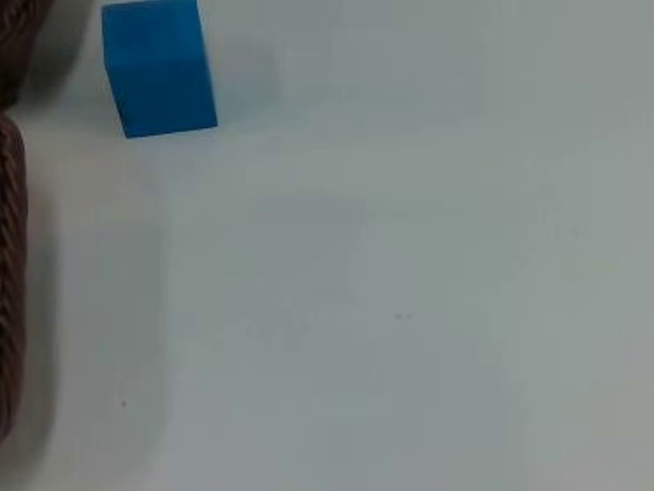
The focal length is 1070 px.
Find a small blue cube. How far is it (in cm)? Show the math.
Pixel: (157, 67)
Endpoints: (147, 0), (166, 133)
Size in pixels = √((166 − 147)² + (133 − 0)²) = 134 px
True size ≈ 6.7 cm
Depth = focal length × true size / size in pixels = 1070 × 6.7 / 134 = 53.5 cm
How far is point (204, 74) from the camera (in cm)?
54.1
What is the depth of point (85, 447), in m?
0.444
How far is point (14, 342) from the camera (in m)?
0.409
